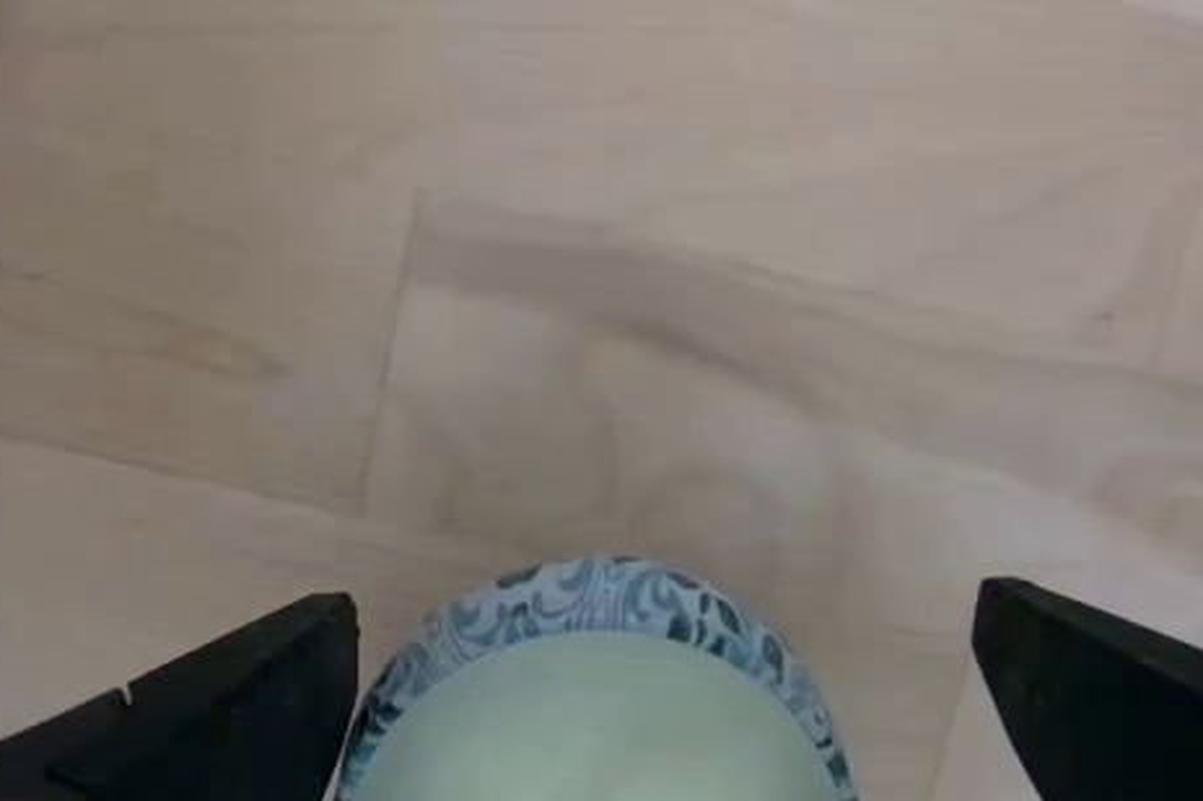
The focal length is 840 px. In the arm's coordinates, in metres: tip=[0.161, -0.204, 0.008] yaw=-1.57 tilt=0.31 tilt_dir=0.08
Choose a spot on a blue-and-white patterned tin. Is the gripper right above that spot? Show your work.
Blue-and-white patterned tin: at (589, 753)
Going straight down, the gripper lands at: (670, 614)
Offset right in the picture ~ -0.010 m
Offset up in the picture ~ -0.012 m
Picture right, in the arm's axes = (cos(yaw), sin(yaw)) = (cos(-1.57), sin(-1.57)) = (0.001, -1.000)
Picture up, in the arm's axes = (-sin(yaw), cos(yaw)) = (1.000, 0.001)
Move = offset right * picture right + offset up * picture up = -0.010 * (0.001, -1.000) + (-0.012) * (1.000, 0.001) = (-0.012, 0.010) m
New position = tip + move = (0.161, -0.204) + (-0.012, 0.010) = (0.149, -0.194) m
Length of the move = sqrt((-0.012)**2 + 0.010**2) = 0.016 m
Lined up (within 0.02 m)? 0.016 < 0.02, so yes
